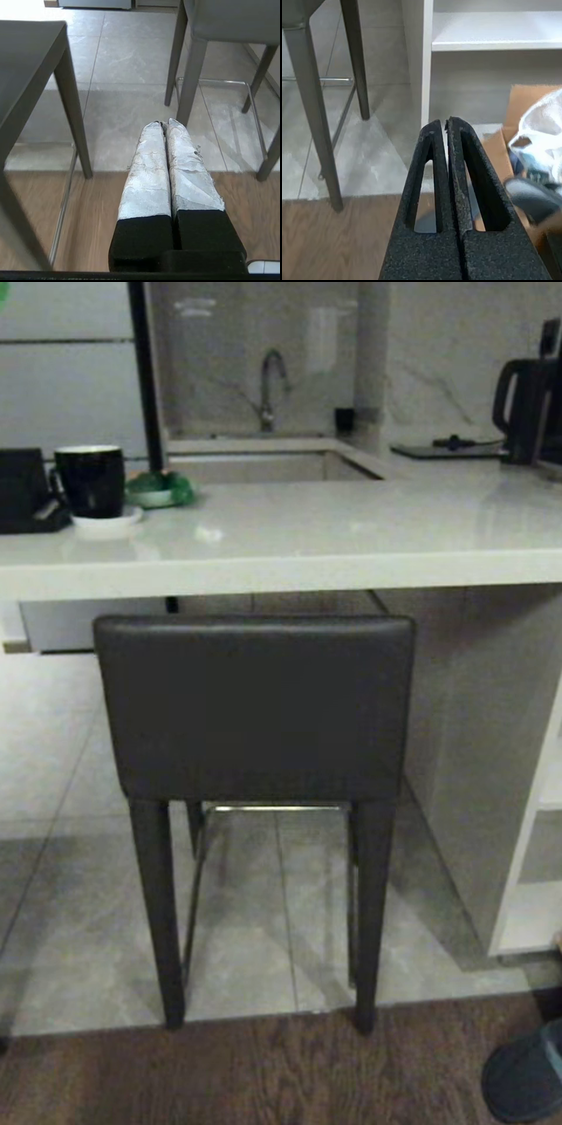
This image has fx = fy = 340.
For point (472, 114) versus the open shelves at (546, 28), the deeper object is point (472, 114).
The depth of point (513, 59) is 116 centimeters.
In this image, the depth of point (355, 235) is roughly 90 centimeters.
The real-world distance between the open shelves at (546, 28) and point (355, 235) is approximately 70 centimeters.
